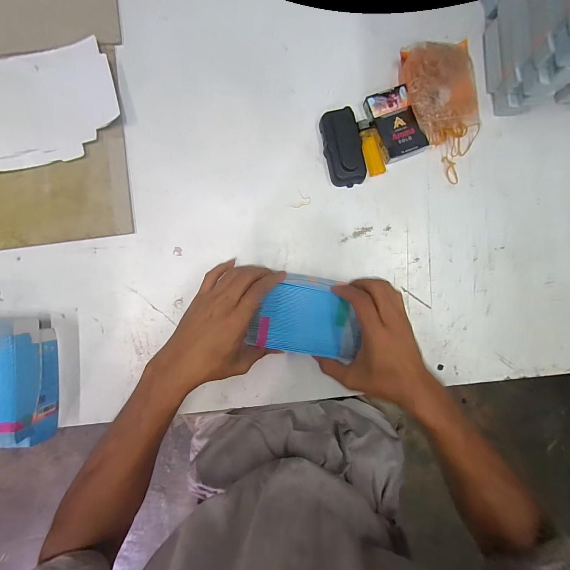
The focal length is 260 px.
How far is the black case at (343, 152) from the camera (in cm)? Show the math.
Endpoints: (335, 109), (349, 188)
Physical size ~ 11.5 cm
Size in the image = sqrt((349 - 335)**2 + (188 - 109)**2) = 80 px
Depth = focal length * physical size / size in the image = 260 * 11.5 / 80 = 37.4 cm
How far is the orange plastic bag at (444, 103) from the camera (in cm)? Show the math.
Endpoints: (431, 42), (452, 184)
Physical size ~ 20.8 cm
Size in the image = sqrt((452 - 431)**2 + (184 - 42)**2) = 144 px
Depth = focal length * physical size / size in the image = 260 * 20.8 / 144 = 37.6 cm
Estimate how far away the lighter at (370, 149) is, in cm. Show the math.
Endpoints: (365, 120), (379, 175)
Physical size ~ 8.3 cm
Size in the image = sqrt((379 - 365)**2 + (175 - 120)**2) = 57 px
Depth = focal length * physical size / size in the image = 260 * 8.3 / 57 = 37.9 cm
